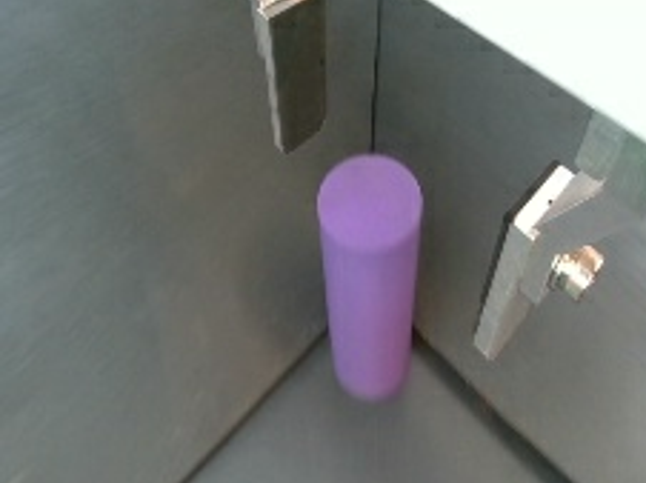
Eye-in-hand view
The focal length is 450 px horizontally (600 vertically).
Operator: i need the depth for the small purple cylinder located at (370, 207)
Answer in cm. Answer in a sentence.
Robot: Relative to the camera, the small purple cylinder located at (370, 207) sits at a depth of 21.0 cm.
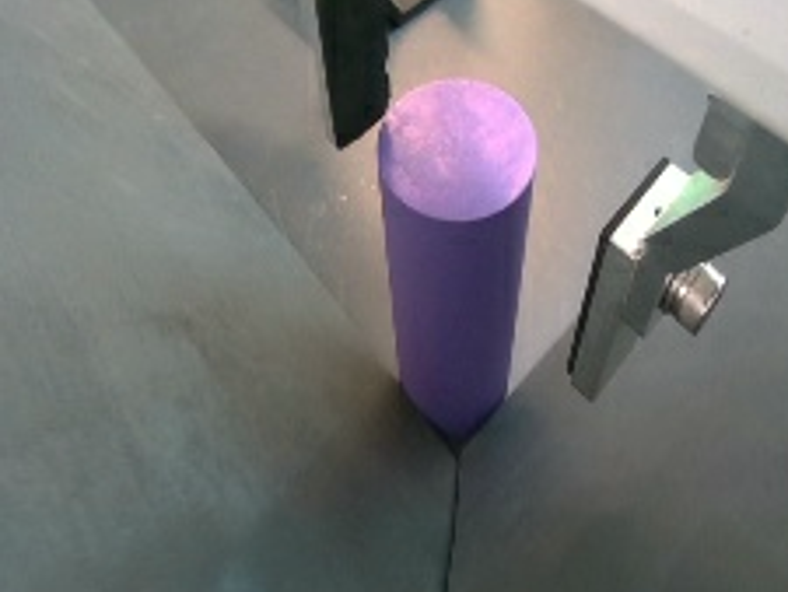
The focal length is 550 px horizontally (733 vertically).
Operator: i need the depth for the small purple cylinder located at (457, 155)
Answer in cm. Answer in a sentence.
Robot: Relative to the camera, the small purple cylinder located at (457, 155) sits at a depth of 16.6 cm.
